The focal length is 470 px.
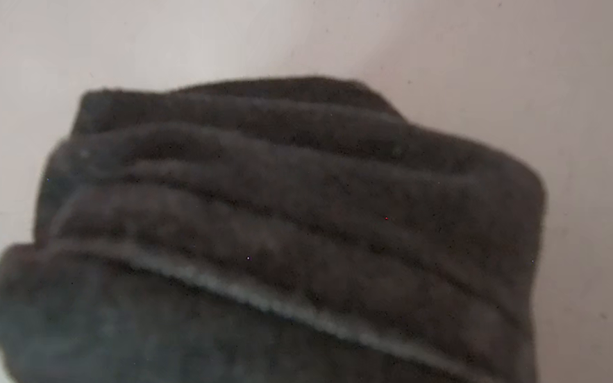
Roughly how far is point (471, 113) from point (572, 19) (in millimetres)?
32

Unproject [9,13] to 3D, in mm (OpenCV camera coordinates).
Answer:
(-189, -104, 298)

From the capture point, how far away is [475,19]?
0.14 metres

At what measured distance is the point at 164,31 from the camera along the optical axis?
0.21m

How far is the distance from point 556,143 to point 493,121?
1.7cm

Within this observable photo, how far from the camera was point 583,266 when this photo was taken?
0.12m

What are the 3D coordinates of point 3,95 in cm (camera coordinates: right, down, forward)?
(-19.4, -5.6, 29.7)

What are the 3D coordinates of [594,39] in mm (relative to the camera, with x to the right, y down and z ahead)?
(73, -36, 122)

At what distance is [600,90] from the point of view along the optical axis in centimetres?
12.0

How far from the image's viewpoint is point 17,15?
29.0 centimetres

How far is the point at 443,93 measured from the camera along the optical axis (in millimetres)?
142

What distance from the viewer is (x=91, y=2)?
246mm

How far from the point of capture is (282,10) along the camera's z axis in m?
0.18

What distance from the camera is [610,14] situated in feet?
0.39
